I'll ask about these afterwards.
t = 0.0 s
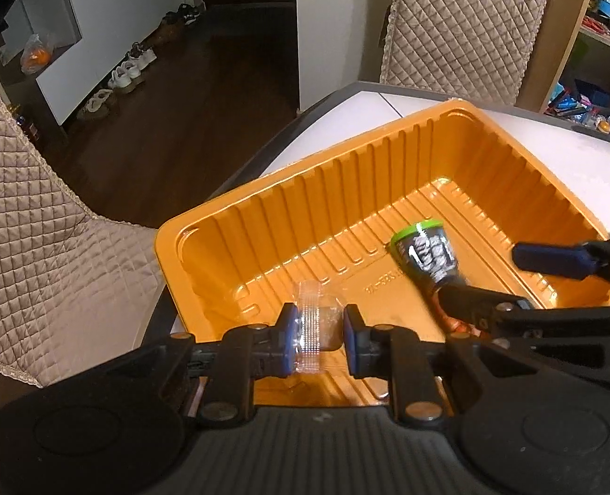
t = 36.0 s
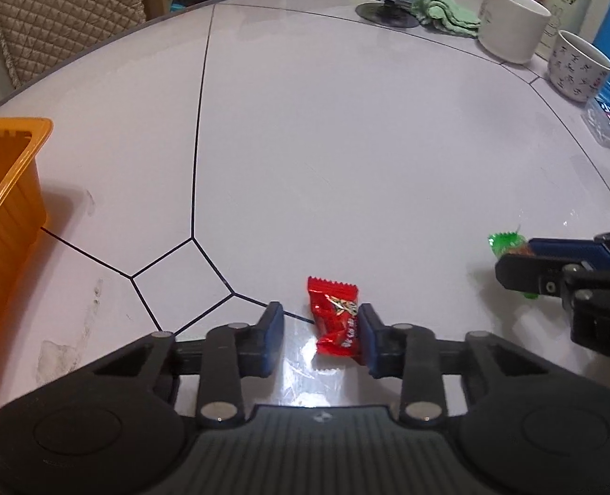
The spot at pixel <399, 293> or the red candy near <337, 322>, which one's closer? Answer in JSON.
{"answer": "red candy near <337, 322>"}
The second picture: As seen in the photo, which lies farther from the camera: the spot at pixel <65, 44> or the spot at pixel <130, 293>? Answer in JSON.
{"answer": "spot at pixel <65, 44>"}
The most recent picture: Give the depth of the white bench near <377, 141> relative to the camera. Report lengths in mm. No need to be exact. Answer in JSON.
{"answer_mm": 248}
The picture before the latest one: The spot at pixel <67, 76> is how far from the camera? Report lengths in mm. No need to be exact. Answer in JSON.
{"answer_mm": 1386}
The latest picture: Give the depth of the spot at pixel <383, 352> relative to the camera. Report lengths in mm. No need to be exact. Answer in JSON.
{"answer_mm": 103}
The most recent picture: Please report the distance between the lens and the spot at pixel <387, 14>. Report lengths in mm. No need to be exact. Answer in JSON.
{"answer_mm": 380}
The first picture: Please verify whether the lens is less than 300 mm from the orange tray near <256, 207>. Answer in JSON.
{"answer": true}
